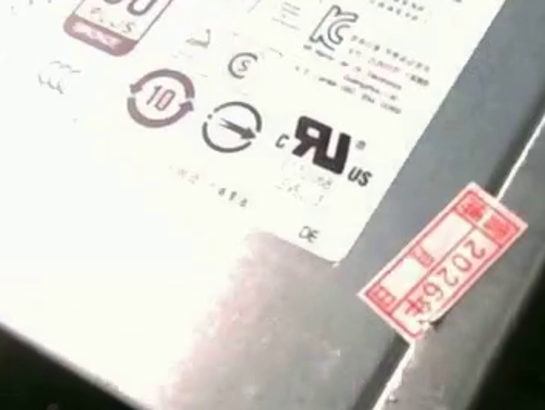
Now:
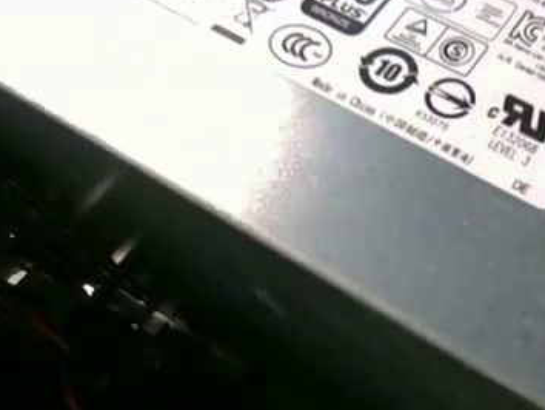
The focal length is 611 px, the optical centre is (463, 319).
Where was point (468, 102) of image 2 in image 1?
[253, 130]
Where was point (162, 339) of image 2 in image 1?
hidden
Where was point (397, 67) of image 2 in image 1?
[171, 92]
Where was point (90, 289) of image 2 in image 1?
hidden
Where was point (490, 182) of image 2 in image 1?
[272, 232]
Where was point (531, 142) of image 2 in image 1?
[326, 175]
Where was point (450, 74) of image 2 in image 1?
[234, 97]
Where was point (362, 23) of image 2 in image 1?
[133, 41]
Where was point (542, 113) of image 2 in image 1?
[342, 136]
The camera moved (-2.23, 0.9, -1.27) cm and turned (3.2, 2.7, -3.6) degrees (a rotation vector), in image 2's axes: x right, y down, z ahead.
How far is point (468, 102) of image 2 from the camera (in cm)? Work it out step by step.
In image 1: (253, 130)
Lens distortion: small
Corrected for the turn = (253, 130) rotated by (-3.2, -2.7, 3.6) degrees = (235, 150)
Shift in x = 235 - 468 = -233 px
Pixels from centre = 235 - 463 = -228 px
Depth = (focal length * move right - pixels from centre * move ahead) / shift = (611 * (-2.23) - (-228) * (-1.27)) / (-233) = (-1362.53 - 289.56) / (-233) = -1652.09 / (-233) = 7.1 cm
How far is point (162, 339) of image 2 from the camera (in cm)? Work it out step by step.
In image 1: hidden, so can't triangulate
Depth: about 20.8 cm
